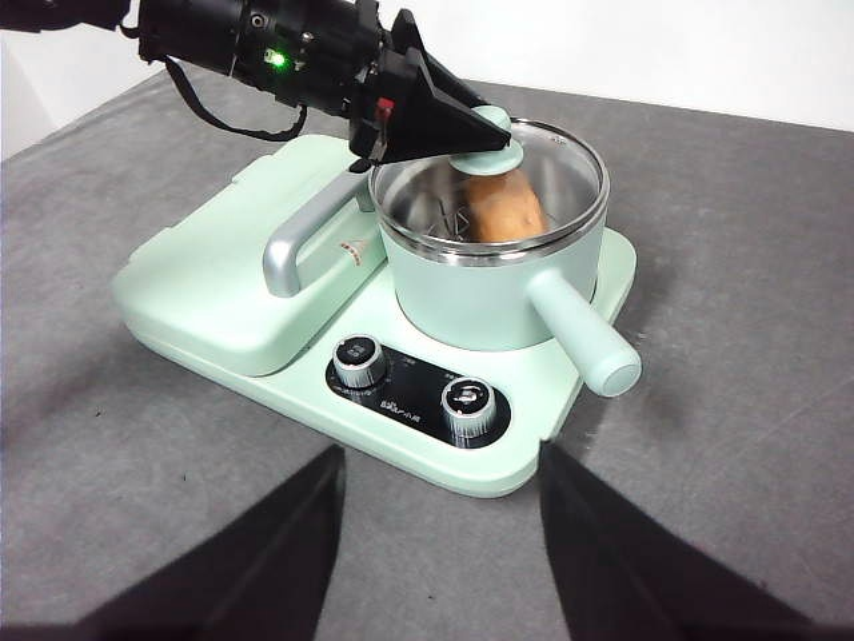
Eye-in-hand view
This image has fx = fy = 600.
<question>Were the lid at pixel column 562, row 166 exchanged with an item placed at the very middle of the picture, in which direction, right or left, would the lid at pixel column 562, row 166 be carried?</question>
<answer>left</answer>
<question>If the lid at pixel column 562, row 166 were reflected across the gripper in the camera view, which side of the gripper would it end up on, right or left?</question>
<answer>left</answer>
